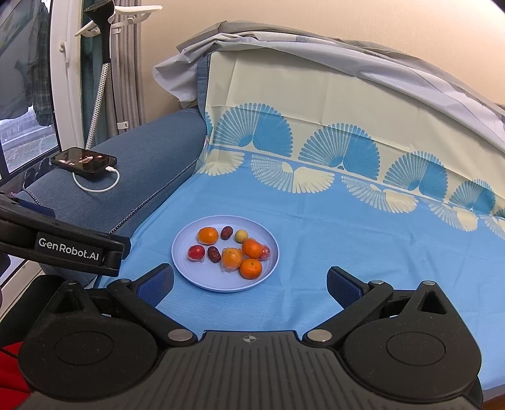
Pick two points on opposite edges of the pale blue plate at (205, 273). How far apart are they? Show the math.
Real size ≈ 19.6 cm
Opposite edges: (171, 253), (278, 253)
Size in the image = 278 - 171 = 107 px
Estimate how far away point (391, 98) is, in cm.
59.6
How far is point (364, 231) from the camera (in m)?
0.53
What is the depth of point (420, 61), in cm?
55.1
